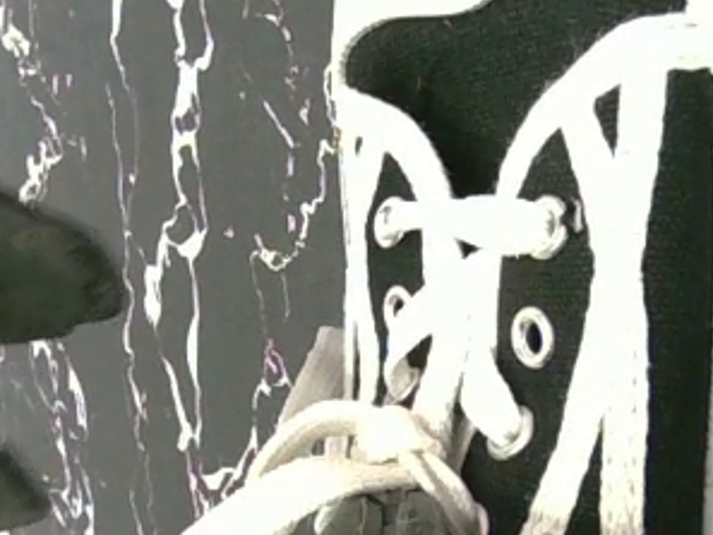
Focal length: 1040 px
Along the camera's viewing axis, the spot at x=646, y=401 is 13 centimeters out.
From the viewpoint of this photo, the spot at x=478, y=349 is 15 centimeters away.
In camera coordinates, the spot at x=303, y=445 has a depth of 16 centimeters.
